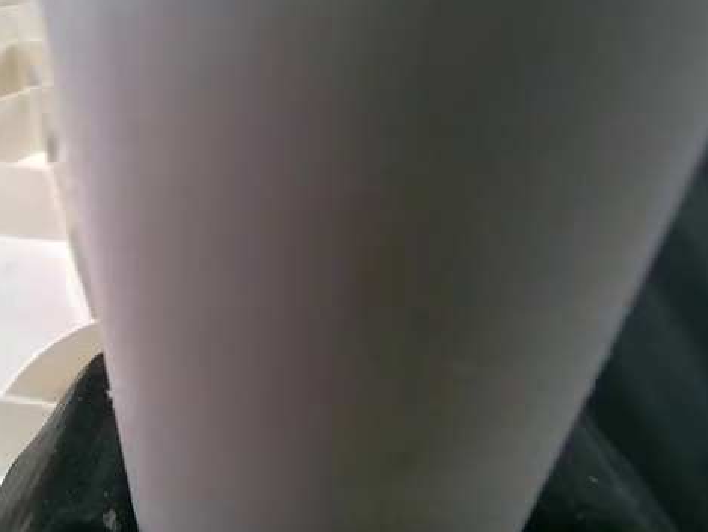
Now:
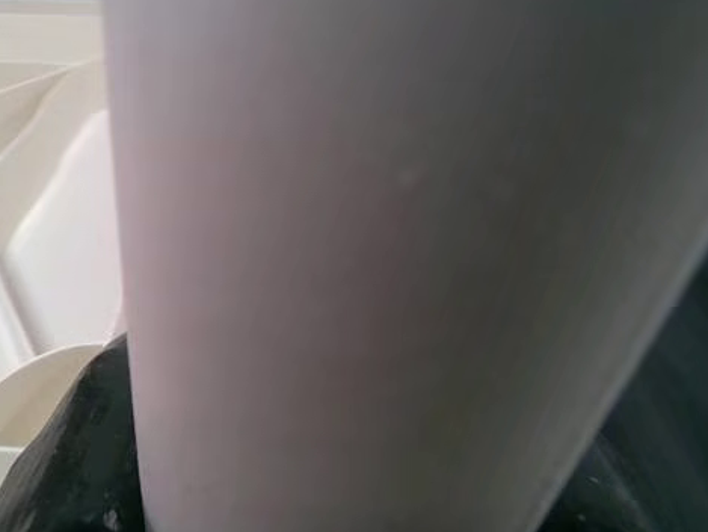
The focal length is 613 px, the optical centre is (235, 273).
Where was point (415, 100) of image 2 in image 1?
out of view
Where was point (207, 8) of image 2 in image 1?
out of view
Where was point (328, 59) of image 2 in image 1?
out of view
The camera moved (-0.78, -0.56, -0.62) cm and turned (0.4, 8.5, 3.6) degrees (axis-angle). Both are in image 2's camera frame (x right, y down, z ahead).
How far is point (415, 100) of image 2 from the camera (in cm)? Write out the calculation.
Match in image 1: out of view, so can't triangulate
Depth by eye: about 4.2 cm
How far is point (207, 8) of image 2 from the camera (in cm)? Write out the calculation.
Match in image 1: out of view, so can't triangulate
Depth by eye: about 4.4 cm
